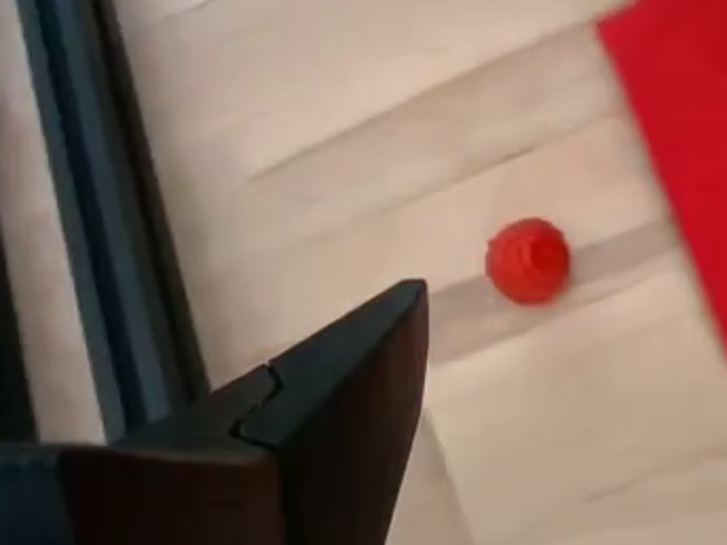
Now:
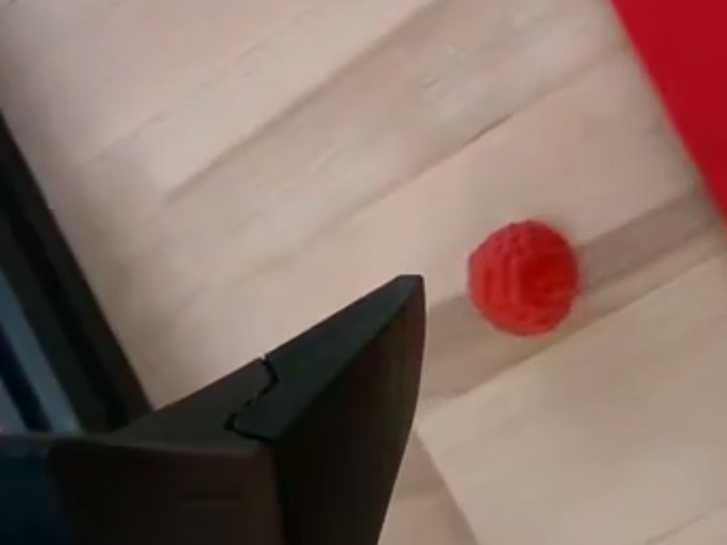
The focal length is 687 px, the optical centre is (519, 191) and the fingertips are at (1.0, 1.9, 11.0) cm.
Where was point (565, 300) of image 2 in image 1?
[561, 282]
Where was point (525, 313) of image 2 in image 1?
[530, 285]
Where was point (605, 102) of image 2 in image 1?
[607, 147]
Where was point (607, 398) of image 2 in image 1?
[583, 369]
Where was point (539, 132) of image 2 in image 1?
[555, 161]
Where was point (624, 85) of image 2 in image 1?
[623, 136]
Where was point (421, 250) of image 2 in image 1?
[448, 238]
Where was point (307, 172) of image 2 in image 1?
[367, 171]
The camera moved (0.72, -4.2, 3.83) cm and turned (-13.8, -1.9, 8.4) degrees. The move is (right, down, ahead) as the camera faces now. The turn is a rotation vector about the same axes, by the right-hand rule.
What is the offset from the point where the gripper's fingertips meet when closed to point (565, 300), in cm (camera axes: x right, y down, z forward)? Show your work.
Same point in image 1: (561, 282)
Lens distortion: small
With the camera's turn undone = (561, 282) rotated by (13.8, 1.9, -8.4) degrees = (585, 107)
Shift in y = 107 - 300 = -193 px
Pixels from centre = 107 - 191 = -84 px
Depth = (focal length × move down - pixels from centre × move ahead) / shift = (687 × (-4.2) - (-84) × 3.83) / (-193) = (-2885.4 - (-321.72)) / (-193) = -2563.68 / (-193) = 13.3 cm
Right of the camera = (x - centre x) × depth / focal length = (565 - 519) × 13.3 / 687 = 0.9 cm
Down from the camera = (y - centre y) × depth / focal length = (300 - 191) × 13.3 / 687 = 2.1 cm
From the fingertips = (right, down, depth) - fingertips = (0.9, 2.1, 13.3) - (1.0, 1.9, 11.0) = (-0.1, 0.2, 2.3) cm
Would closing now pinch that exact spot? no
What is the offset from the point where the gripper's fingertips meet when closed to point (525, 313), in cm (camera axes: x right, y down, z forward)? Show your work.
Same point in image 1: (530, 285)
Lens distortion: small
With the camera's turn undone = (530, 285) rotated by (13.8, 1.9, -8.4) degrees = (554, 115)
Shift in y = 115 - 313 = -198 px
Pixels from centre = 115 - 191 = -76 px
Depth = (focal length × move down - pixels from centre × move ahead) / shift = (687 × (-4.2) - (-76) × 3.83) / (-198) = (-2885.4 - (-291.08)) / (-198) = -2594.32 / (-198) = 13.1 cm
Right of the camera = (x - centre x) × depth / focal length = (525 - 519) × 13.1 / 687 = 0.1 cm
Down from the camera = (y - centre y) × depth / focal length = (313 - 191) × 13.1 / 687 = 2.3 cm
From the fingertips = (right, down, depth) - fingertips = (0.1, 2.3, 13.1) - (1.0, 1.9, 11.0) = (-0.9, 0.4, 2.1) cm
Would closing now pinch that exact spot? no
